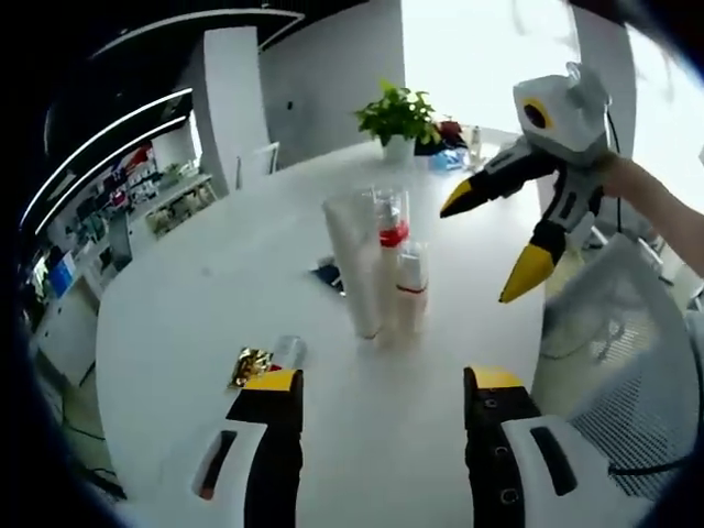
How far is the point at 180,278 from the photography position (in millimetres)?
414

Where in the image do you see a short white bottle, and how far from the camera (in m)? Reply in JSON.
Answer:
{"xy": [411, 288], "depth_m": 0.223}

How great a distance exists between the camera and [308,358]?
26.3 centimetres

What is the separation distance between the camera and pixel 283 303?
0.338 metres

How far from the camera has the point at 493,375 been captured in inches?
3.37

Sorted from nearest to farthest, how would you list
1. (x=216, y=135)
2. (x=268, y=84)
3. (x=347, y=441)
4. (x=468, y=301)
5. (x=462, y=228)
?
1. (x=347, y=441)
2. (x=468, y=301)
3. (x=462, y=228)
4. (x=216, y=135)
5. (x=268, y=84)

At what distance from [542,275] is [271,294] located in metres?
0.366

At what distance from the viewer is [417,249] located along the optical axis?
21.2cm

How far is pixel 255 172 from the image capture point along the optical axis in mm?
1074

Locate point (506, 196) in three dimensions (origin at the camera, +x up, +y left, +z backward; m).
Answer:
(0.074, -0.132, -0.198)

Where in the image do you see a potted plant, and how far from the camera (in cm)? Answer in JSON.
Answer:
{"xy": [397, 119], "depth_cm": 80.7}

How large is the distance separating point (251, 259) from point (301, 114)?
2.781 metres

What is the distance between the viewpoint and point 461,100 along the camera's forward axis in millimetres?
1628

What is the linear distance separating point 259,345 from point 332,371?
114mm

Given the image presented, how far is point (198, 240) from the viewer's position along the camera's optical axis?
55.8cm

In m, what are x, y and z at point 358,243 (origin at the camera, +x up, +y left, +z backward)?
(0.020, 0.013, -0.176)

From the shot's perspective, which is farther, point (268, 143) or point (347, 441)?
point (268, 143)

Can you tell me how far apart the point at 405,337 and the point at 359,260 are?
5.56 inches

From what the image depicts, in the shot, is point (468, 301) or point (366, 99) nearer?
point (468, 301)

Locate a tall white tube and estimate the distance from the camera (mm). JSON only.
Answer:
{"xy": [355, 264], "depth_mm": 179}

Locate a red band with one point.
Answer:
(393,235)

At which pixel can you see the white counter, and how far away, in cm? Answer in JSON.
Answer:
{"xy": [186, 319], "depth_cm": 31.6}
